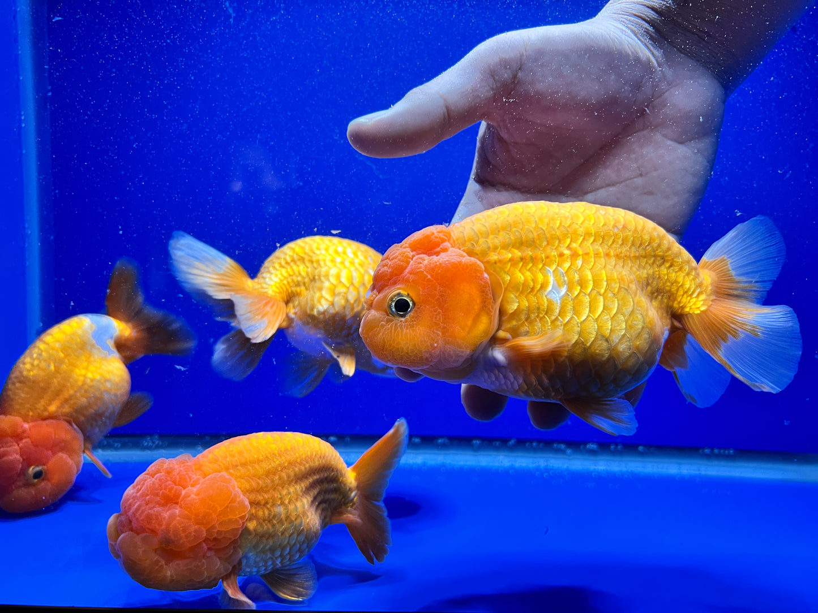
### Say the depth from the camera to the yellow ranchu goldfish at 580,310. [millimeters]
approximately 225 millimeters

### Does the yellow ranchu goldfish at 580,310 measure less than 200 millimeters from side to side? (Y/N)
Y

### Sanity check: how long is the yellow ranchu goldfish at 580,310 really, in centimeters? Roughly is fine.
approximately 16 centimeters

